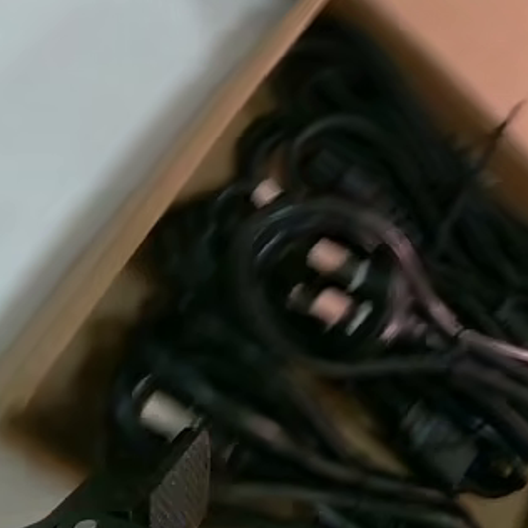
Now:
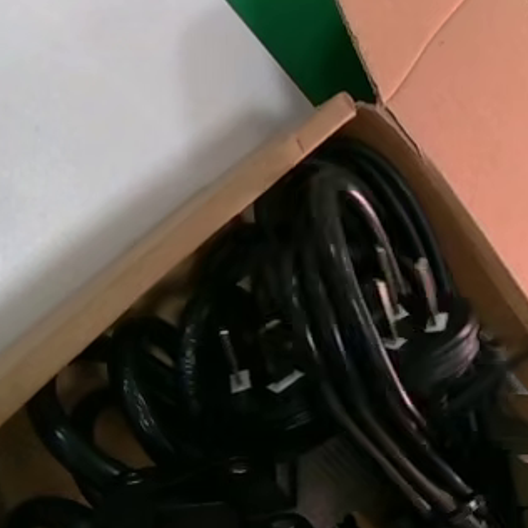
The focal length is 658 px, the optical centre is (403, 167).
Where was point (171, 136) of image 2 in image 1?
[196, 35]
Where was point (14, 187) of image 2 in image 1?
[97, 87]
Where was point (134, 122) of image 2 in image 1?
[167, 29]
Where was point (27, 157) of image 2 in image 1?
[100, 65]
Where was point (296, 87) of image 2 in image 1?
out of view
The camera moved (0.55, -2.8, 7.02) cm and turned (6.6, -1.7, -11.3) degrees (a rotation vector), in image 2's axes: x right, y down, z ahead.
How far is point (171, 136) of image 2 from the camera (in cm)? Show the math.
In image 1: (196, 35)
Lens distortion: small
Corrected for the turn = (196, 35) rotated by (-6.6, 1.7, 11.3) degrees = (243, 78)
Shift in x = 243 - 171 = 72 px
Pixels from centre = 243 - 403 = -160 px
Depth = (focal length · move right - pixels from centre · move ahead) / shift = (658 · 0.55 - (-160) · 7.02) / 72 = (361.9 - (-1123.2)) / 72 = 1485.1 / 72 = 20.6 cm
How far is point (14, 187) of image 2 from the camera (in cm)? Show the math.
In image 1: (97, 87)
Lens distortion: small
Corrected for the turn = (97, 87) rotated by (-6.6, 1.7, 11.3) degrees = (137, 108)
Shift in x = 137 - 14 = 123 px
Pixels from centre = 137 - 403 = -266 px
Depth = (focal length · move right - pixels from centre · move ahead) / shift = (658 · 0.55 - (-266) · 7.02) / 123 = (361.9 - (-1867.32)) / 123 = 2229.22 / 123 = 18.1 cm
